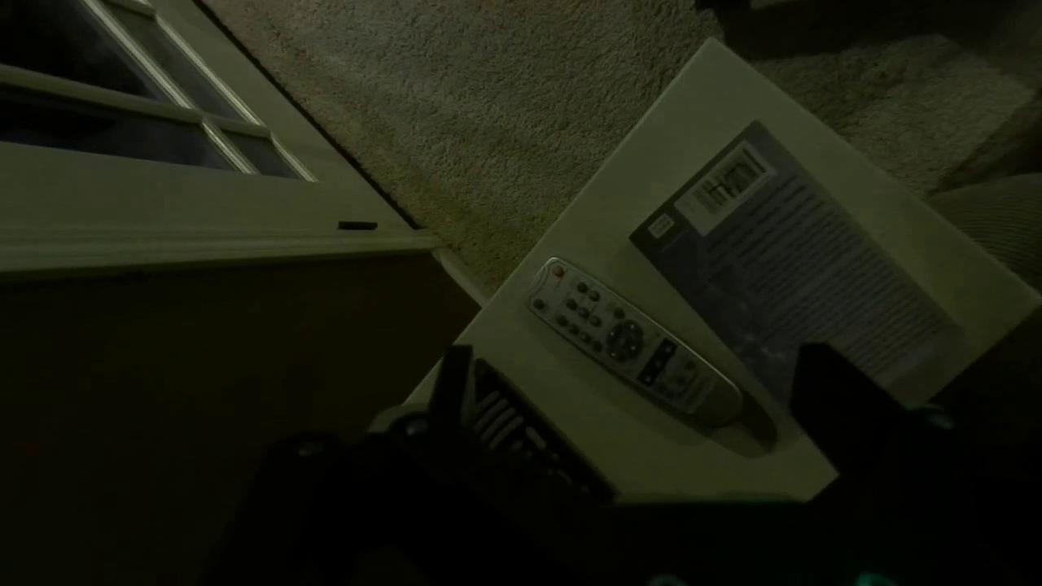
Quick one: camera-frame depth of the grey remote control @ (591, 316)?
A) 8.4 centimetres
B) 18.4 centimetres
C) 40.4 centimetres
C
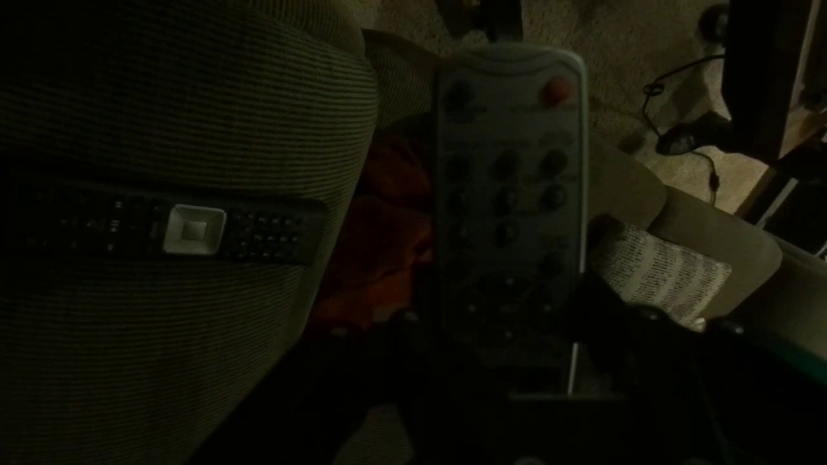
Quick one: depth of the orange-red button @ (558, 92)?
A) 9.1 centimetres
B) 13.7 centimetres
B
